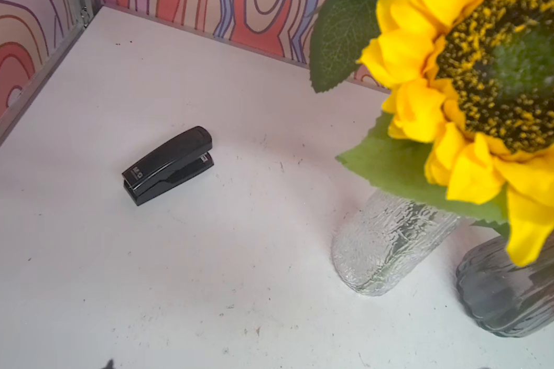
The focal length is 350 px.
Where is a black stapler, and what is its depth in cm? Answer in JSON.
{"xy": [178, 160], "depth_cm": 38.2}
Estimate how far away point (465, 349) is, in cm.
39.1
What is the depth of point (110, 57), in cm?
49.0
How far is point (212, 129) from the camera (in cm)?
46.9
